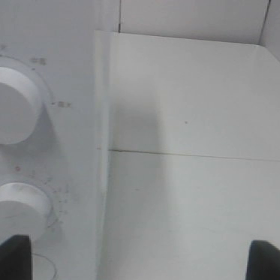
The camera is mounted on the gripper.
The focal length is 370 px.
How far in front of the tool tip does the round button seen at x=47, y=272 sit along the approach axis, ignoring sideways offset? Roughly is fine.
It's 13 cm.

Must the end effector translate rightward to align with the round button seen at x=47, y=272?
no

